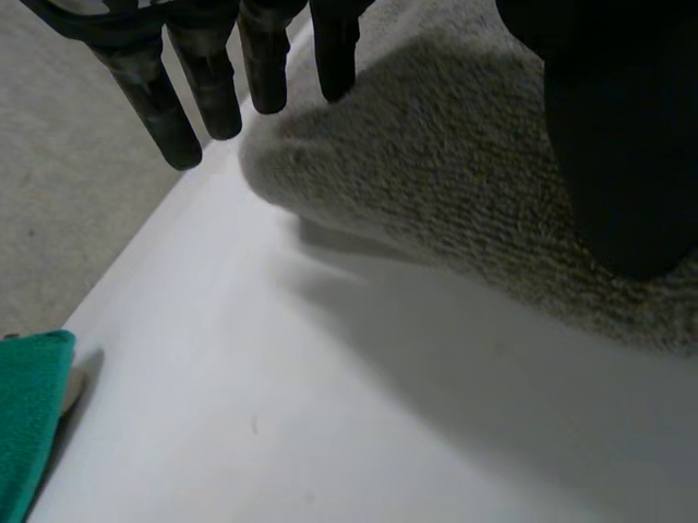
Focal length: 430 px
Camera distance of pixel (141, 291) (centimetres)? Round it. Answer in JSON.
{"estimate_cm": 40}

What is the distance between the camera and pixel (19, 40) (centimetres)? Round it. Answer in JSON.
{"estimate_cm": 50}

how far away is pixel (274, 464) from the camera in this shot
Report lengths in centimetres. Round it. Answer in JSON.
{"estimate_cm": 17}

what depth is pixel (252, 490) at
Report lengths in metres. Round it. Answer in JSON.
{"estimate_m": 0.16}

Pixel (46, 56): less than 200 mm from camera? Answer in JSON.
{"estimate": false}

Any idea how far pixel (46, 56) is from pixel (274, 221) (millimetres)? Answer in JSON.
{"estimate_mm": 452}

